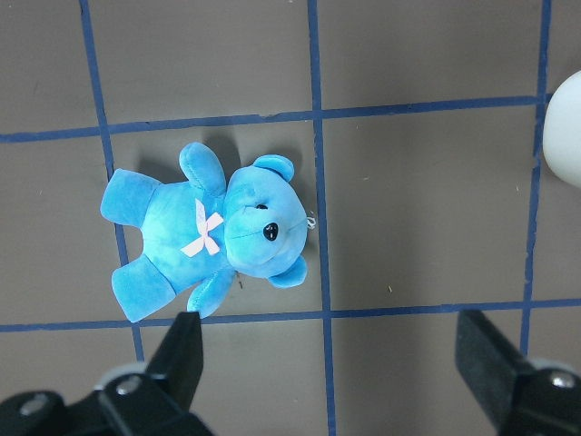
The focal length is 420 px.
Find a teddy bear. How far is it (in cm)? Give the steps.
Pixel: (206, 231)
Edge pixels: (181, 150), (223, 299)
Size in pixels = √((223 - 181)² + (299 - 150)²) = 155 px
Physical size ≈ 15.7 cm
Depth = focal length × physical size / size in pixels = 420 × 15.7 / 155 = 42.5 cm
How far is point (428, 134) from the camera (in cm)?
45.8
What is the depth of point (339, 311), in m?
0.495
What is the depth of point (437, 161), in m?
0.462
